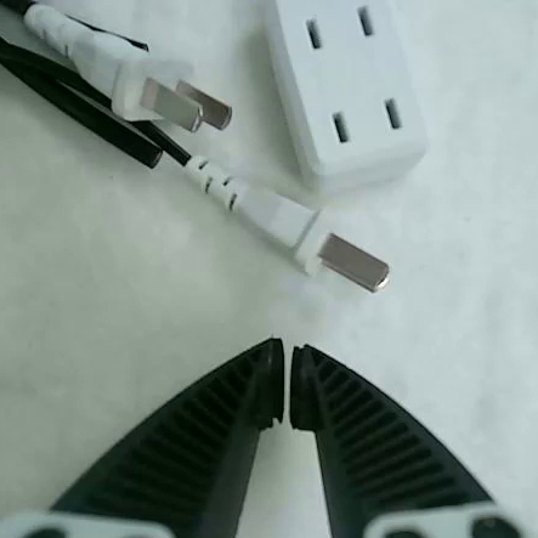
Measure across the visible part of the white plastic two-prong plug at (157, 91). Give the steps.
Actual size: about 4.7 cm
Edges: (55, 49), (228, 120)
Size in pixels = sqrt((228 - 55)^2 + (120 - 49)^2) = 187 px
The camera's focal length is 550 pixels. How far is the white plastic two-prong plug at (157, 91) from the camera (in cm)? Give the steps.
Distance from the camera = focal length * actual size / size in pixels = 550 * 4.7 / 187 = 13.8 cm
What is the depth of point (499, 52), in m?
0.147
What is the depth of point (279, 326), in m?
0.138
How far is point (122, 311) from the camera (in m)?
0.137
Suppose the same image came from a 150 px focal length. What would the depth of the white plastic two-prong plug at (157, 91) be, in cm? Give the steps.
Distance from the camera = focal length * actual size / size in pixels = 150 * 4.7 / 187 = 3.8 cm
